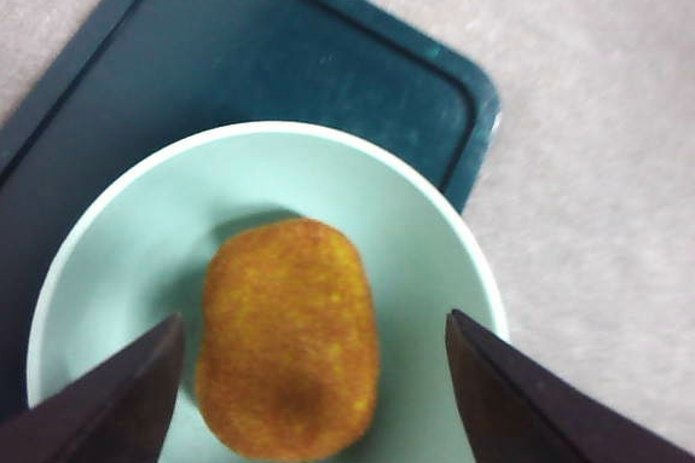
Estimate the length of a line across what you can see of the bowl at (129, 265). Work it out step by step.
Physical span ≈ 12.0 cm
Edges: (38, 304), (499, 304)
Span in the image = 499 − 38 = 461 px
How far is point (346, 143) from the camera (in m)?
0.162
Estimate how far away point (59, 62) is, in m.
0.208
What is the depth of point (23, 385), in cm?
17.8
